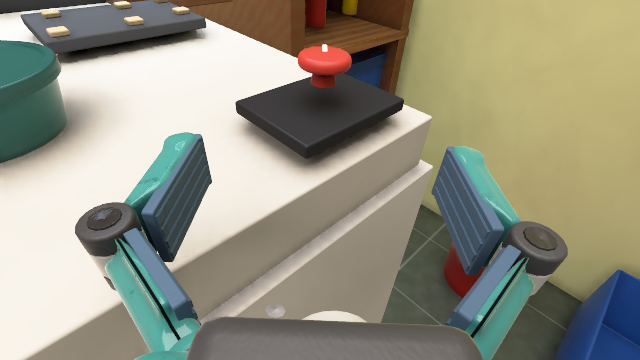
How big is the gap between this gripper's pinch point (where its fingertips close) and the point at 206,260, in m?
0.07

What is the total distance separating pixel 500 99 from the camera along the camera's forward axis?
43.01 inches

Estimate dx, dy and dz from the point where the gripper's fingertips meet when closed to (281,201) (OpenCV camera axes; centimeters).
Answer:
(-2.3, 1.9, 4.4)

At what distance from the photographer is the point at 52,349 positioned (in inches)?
4.74

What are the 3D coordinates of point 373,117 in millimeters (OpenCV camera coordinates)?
(37, -43, 223)

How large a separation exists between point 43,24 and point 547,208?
4.482 feet

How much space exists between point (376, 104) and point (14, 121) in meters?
0.22

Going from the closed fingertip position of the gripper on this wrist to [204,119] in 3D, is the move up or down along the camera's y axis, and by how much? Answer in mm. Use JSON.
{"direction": "up", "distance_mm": 39}

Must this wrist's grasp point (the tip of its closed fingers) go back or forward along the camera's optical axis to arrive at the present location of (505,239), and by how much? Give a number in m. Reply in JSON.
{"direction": "back", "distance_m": 0.040}

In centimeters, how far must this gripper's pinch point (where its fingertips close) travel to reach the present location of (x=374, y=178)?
11.5

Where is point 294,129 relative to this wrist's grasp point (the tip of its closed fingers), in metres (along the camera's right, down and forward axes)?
(-0.017, -0.024, 0.065)

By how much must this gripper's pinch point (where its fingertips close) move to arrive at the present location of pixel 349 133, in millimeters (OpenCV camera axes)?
(18, -23, 76)

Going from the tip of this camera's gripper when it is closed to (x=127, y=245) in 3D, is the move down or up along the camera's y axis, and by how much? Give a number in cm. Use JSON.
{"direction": "down", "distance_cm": 2.4}

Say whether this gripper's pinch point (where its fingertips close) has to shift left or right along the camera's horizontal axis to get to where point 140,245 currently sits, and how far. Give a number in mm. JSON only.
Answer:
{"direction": "left", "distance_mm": 49}

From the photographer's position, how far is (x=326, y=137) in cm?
19.7

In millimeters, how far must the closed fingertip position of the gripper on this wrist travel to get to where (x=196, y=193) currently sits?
52

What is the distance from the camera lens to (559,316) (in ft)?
3.73

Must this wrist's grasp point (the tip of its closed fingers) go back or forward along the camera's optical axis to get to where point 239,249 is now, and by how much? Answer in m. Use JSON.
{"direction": "forward", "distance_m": 0.034}

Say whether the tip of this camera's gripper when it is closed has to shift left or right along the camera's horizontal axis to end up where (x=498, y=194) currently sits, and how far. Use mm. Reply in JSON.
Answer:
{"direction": "right", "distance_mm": 57}

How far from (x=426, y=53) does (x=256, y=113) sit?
1171mm
